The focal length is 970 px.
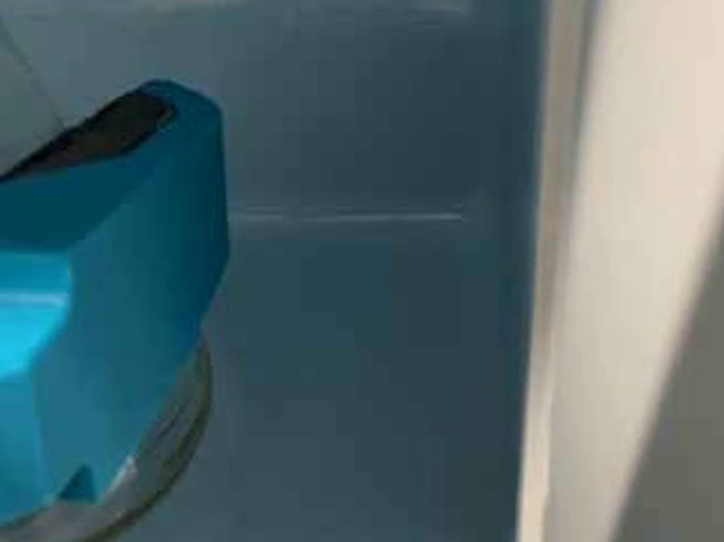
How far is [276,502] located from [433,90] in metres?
0.105

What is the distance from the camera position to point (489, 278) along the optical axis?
0.262m

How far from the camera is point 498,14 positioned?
0.743ft

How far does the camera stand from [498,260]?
0.865ft

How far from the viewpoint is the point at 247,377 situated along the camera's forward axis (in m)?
0.235

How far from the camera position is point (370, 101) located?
0.243m

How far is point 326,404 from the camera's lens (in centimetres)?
22.9

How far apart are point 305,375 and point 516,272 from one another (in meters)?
0.065

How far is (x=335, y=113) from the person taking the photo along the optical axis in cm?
24.6

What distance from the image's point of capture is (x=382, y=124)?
24.5 cm

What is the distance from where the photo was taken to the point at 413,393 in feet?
0.759

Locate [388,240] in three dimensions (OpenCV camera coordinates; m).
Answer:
(0.007, -0.008, 0.269)

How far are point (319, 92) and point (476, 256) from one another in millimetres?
63

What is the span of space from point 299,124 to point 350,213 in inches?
1.10

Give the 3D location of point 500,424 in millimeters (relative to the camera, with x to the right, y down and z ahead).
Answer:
(32, 36, 223)

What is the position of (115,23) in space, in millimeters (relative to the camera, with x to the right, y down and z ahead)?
(-59, -60, 241)
